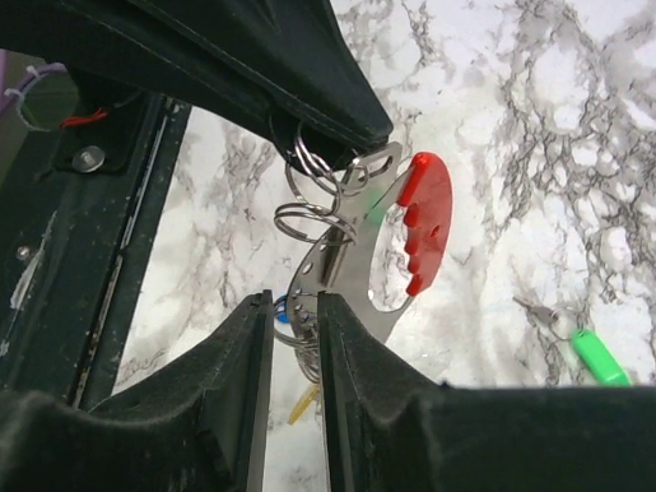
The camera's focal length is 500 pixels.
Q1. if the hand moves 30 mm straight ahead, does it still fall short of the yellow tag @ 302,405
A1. yes

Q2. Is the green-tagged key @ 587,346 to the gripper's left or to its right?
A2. right

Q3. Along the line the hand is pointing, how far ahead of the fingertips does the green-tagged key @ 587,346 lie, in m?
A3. around 0.081 m

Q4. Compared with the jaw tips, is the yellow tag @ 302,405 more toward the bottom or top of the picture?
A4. bottom

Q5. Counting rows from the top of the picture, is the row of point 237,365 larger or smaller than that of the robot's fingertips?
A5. larger

